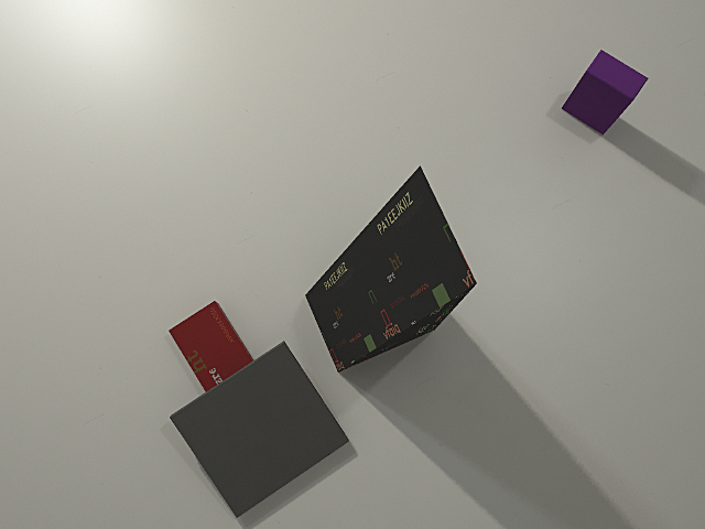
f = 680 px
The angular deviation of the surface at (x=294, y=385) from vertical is 77 deg.
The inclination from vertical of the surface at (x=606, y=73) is 89 deg.
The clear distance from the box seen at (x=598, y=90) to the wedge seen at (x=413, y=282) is 17.9 centimeters.
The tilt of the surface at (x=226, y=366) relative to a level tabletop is 0 deg.
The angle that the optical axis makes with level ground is 78 deg.
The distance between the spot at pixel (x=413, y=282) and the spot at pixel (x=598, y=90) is 23.8 centimeters.
